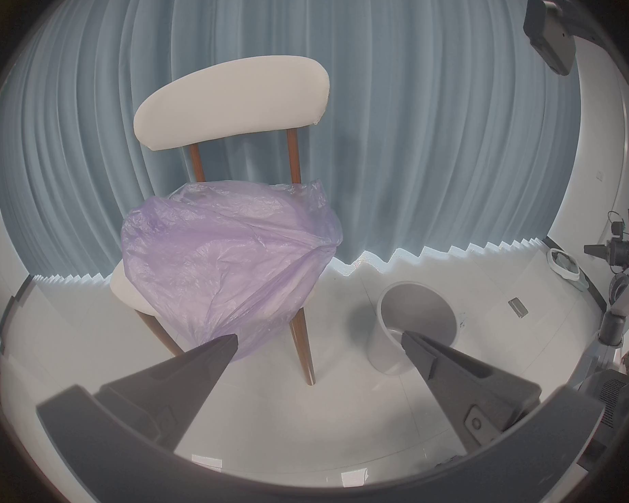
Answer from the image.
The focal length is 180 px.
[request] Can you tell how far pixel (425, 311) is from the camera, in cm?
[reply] 48.1 cm
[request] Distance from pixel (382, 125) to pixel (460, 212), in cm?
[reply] 62.1 cm
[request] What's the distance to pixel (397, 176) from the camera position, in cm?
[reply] 63.6 cm
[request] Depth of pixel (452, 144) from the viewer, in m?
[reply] 0.528 m
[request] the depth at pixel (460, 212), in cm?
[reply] 74.9 cm
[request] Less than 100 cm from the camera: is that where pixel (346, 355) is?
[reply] yes
